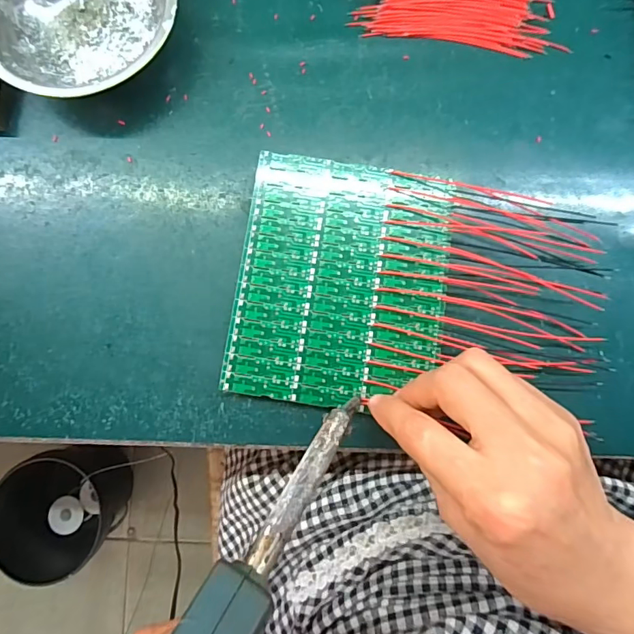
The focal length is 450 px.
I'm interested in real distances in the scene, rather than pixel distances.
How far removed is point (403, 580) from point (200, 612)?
168mm

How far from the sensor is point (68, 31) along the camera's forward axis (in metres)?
0.287

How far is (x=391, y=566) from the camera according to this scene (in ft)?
1.046

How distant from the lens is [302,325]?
0.910 feet

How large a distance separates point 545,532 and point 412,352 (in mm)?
108

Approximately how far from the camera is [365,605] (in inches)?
12.38

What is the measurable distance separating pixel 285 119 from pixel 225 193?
0.065m

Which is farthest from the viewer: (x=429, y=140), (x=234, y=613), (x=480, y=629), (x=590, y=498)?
(x=429, y=140)

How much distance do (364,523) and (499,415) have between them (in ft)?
0.601

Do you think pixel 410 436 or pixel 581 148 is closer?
pixel 410 436

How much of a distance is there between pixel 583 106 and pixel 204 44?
26.4cm

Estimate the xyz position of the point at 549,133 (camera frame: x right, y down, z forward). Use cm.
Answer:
(15.5, -12.4, 29.8)

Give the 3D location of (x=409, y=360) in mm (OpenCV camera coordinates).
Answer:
(54, 24, 279)

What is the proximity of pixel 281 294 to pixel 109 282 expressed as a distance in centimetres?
11.3

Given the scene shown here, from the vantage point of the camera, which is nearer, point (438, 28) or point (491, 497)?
point (491, 497)

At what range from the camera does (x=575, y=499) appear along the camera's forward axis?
0.206 m

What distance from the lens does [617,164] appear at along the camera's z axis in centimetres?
29.9

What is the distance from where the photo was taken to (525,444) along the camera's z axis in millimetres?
204

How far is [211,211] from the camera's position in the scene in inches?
11.43

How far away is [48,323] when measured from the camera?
11.16 inches

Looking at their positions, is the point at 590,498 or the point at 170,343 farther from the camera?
the point at 170,343

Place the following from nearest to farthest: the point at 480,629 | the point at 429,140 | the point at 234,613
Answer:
the point at 234,613 < the point at 480,629 < the point at 429,140

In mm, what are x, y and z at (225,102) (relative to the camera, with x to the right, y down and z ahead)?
(-63, -148, 291)
